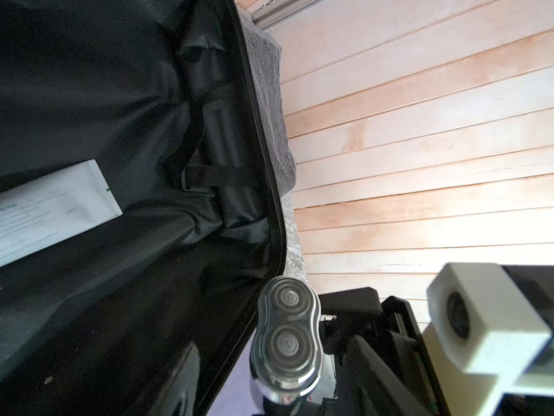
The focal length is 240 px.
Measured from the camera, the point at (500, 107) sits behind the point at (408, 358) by 34.7 cm.
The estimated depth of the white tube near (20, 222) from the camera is 14.7 cm.
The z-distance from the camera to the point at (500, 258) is 56.3 cm.
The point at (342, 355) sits 18.2 cm from the camera.
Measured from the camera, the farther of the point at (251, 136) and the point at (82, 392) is the point at (251, 136).
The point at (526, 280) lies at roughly 9.2 cm from the camera.
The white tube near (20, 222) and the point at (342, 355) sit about 23.3 cm from each other.
